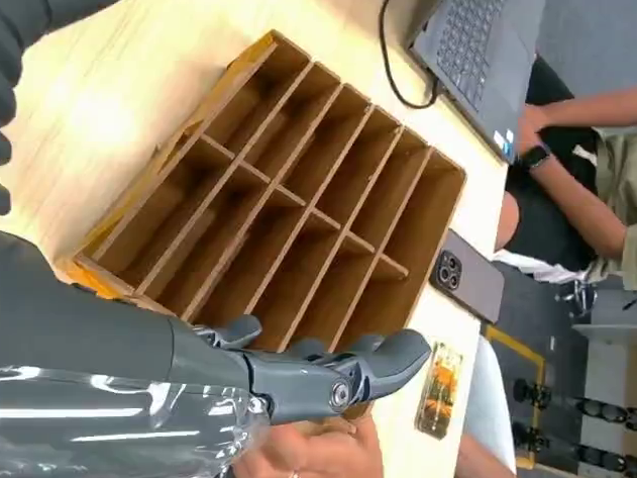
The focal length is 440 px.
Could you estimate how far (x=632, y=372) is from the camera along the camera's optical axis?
2778mm

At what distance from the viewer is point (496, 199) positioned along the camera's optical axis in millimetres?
645

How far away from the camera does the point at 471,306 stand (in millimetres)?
555

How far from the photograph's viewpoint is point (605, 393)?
279.0 cm

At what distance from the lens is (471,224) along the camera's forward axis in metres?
0.592

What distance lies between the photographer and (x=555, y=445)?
2.007m

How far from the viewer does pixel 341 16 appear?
1.503 ft

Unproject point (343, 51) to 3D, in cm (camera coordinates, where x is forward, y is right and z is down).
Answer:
(45.9, 2.6, -19.7)

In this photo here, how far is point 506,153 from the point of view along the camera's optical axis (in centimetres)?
65.0

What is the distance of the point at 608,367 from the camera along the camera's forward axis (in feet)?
9.401

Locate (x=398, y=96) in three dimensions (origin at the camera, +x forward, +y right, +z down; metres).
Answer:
(0.513, 0.092, -0.166)

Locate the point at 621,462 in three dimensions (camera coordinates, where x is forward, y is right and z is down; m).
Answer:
(1.878, 1.278, 0.944)
